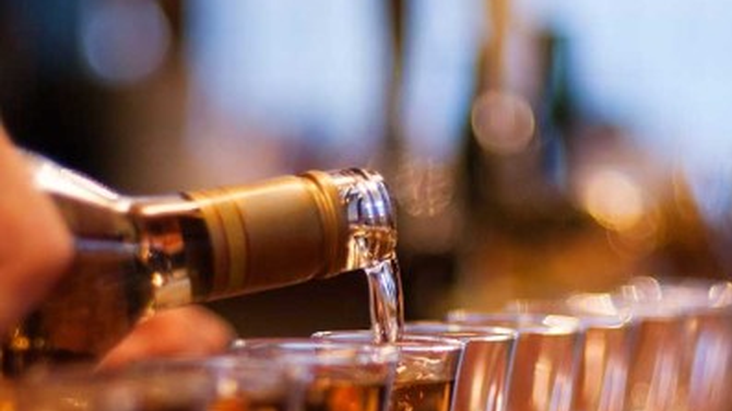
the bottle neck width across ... 3.0 cm
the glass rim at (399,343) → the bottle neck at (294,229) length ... 4.5 cm
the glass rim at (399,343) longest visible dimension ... 4.2 cm
